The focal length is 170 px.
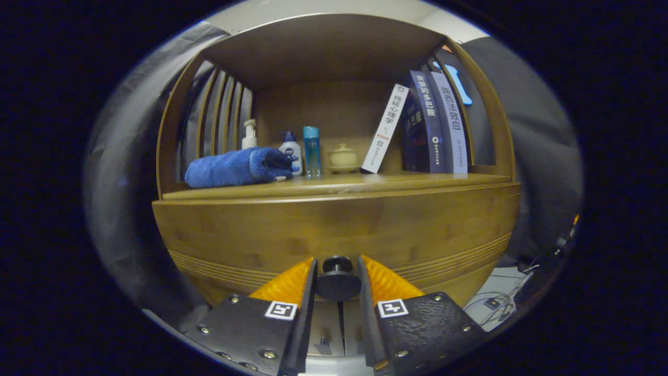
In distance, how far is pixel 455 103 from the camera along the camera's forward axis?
0.729 ft

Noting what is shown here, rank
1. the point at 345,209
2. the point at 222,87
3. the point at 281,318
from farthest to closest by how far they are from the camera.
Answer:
1. the point at 222,87
2. the point at 345,209
3. the point at 281,318

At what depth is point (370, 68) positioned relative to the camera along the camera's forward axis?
14.52 inches

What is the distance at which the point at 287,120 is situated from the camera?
47.5 centimetres

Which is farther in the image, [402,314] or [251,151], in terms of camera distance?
[251,151]

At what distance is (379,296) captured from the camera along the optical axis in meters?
0.079

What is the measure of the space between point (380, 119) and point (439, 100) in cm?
25.2

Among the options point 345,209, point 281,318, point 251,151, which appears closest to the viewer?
point 281,318

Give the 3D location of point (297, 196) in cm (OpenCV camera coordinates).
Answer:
(-3.7, 0.2, 15.2)

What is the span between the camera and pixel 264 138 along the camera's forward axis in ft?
1.586

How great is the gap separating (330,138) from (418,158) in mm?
267

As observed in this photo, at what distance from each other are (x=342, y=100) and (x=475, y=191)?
0.487 meters

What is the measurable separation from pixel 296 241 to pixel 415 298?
11.4 centimetres

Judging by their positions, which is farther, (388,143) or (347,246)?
(388,143)

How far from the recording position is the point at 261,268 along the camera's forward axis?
153mm

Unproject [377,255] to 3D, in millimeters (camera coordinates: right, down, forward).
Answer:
(38, 66, 152)

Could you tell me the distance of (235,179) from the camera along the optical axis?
0.707 feet

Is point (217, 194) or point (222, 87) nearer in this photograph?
point (217, 194)

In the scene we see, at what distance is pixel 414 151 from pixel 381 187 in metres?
0.270

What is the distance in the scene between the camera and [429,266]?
0.512 feet

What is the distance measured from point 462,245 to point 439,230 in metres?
0.051

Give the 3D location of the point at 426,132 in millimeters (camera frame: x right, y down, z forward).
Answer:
(170, -136, 275)

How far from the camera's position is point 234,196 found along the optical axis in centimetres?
15.1
